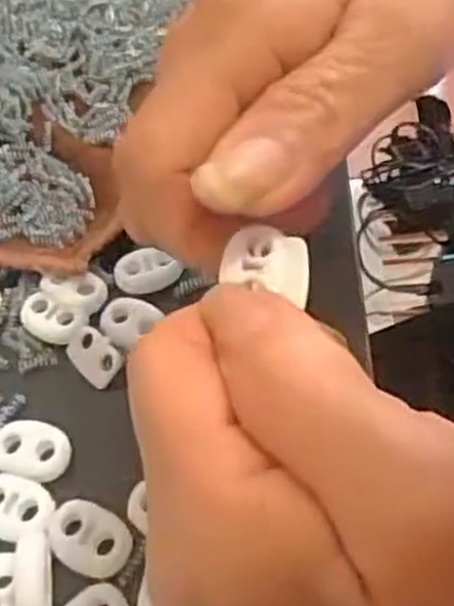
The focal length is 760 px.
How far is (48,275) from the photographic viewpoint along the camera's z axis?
249 mm

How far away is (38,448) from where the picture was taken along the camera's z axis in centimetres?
22.4

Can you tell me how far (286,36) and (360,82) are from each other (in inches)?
0.77

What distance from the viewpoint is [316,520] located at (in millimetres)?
134

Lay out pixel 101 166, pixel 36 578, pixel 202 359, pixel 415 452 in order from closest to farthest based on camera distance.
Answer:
1. pixel 415 452
2. pixel 202 359
3. pixel 36 578
4. pixel 101 166

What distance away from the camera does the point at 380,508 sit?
131mm

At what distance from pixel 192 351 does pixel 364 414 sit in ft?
0.123

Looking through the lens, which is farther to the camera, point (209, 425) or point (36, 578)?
point (36, 578)

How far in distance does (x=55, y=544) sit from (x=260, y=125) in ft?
0.394

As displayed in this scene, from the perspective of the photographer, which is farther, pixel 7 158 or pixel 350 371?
pixel 7 158

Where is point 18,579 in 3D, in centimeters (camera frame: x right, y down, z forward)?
(-5.1, 6.6, 20.4)

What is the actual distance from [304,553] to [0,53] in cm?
25.5

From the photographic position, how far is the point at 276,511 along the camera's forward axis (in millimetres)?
136

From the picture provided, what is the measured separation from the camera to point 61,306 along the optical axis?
0.246m

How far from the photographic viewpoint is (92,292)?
0.813ft

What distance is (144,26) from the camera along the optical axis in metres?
0.313

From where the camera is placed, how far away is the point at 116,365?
0.774 feet

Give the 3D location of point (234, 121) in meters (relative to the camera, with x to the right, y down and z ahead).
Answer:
(0.002, -0.040, 0.165)

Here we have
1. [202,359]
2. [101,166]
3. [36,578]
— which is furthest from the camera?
[101,166]

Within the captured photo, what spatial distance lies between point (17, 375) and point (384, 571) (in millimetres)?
142

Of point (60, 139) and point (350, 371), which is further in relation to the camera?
point (60, 139)

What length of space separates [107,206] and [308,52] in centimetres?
12.3

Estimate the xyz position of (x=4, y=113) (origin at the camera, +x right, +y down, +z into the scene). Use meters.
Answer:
(-0.087, -0.074, 0.291)
